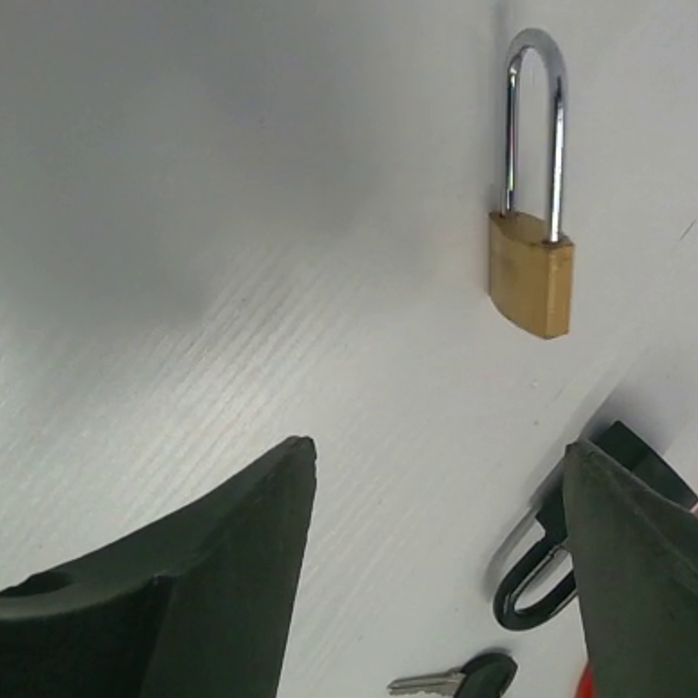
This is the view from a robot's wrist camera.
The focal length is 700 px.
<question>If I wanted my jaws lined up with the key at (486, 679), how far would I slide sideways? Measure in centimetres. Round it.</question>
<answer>From here, 2 centimetres to the right.</answer>
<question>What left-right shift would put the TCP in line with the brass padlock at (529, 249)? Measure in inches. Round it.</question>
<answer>Roughly 1 inch to the right for the brass padlock at (529, 249).</answer>
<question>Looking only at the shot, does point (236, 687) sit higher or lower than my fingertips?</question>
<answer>In the shot, point (236, 687) appears lower than the fingertips.</answer>
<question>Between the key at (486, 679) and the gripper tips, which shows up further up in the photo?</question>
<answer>The gripper tips are further up in the photo.</answer>
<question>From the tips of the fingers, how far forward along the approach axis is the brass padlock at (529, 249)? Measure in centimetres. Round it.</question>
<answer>6 centimetres or so.</answer>
